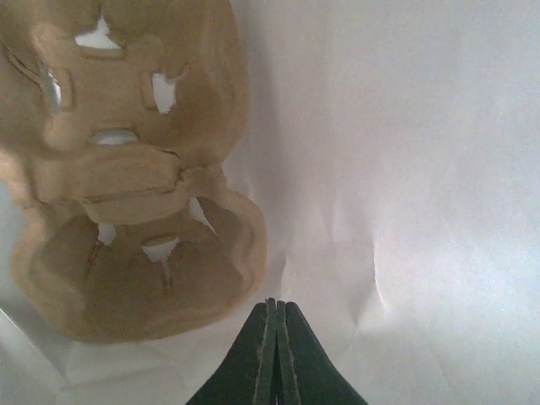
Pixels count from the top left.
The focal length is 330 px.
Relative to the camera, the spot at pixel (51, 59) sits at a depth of 4.8in.
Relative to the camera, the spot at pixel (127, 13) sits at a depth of 4.9in.
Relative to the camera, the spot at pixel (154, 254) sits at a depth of 6.1in.
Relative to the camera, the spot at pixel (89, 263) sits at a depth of 5.6in.
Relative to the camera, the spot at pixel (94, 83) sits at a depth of 5.0in.
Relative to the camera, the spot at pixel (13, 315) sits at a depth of 6.5in.
